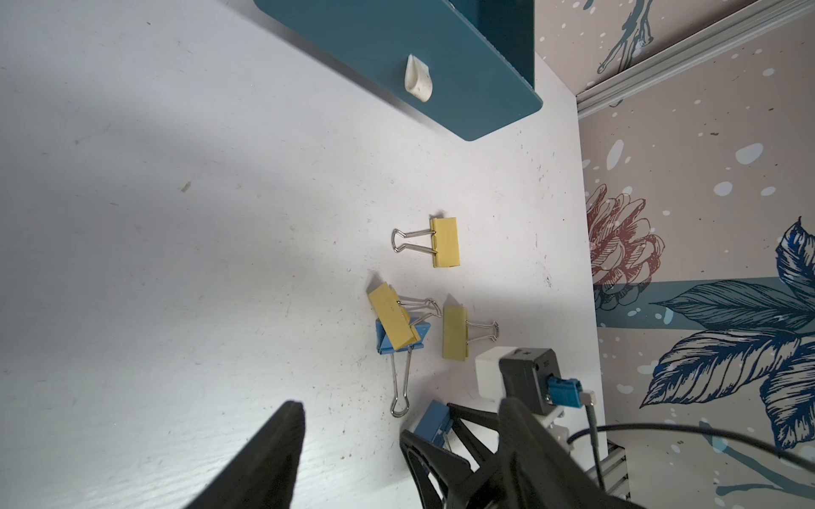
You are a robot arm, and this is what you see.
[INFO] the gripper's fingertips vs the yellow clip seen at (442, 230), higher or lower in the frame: lower
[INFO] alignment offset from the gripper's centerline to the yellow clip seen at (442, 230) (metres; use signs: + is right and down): 0.04, 0.04
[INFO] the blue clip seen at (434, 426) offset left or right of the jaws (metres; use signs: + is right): 0.03
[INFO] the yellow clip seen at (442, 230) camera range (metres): 0.31
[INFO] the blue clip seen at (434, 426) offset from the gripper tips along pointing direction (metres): 0.10
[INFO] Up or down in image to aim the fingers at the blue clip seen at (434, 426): down
